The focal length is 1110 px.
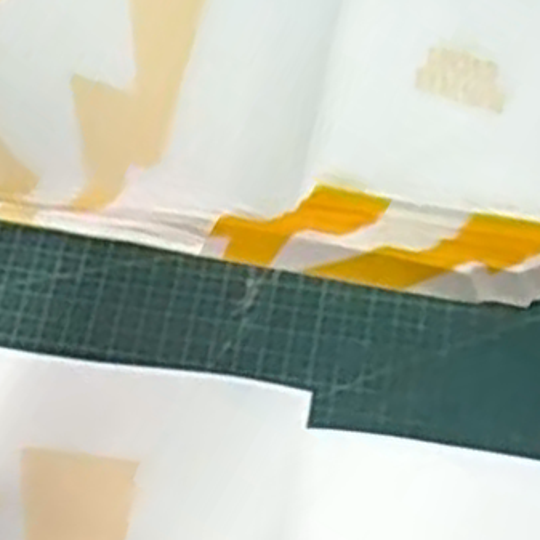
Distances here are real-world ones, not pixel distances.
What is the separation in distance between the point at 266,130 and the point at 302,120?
0.051 feet

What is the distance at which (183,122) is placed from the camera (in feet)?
1.539

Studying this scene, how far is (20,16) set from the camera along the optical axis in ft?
1.643

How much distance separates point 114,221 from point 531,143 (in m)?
0.175

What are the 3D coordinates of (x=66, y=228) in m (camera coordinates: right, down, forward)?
(-0.084, -0.017, 0.460)

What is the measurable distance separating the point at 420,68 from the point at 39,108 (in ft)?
0.535

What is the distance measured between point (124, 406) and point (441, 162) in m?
0.165

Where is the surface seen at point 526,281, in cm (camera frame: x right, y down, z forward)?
(9.8, 0.5, 43.0)

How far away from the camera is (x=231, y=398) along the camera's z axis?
1.388 feet

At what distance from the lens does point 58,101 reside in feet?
1.564

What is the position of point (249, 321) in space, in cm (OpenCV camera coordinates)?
(-0.8, 2.1, 44.4)

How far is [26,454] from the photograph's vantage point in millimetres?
415

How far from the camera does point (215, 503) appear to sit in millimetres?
404

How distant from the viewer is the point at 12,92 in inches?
18.88

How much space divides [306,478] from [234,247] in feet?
0.330

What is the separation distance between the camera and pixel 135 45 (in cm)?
49.0

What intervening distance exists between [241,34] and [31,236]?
12.6cm

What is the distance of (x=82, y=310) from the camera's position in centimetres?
44.8
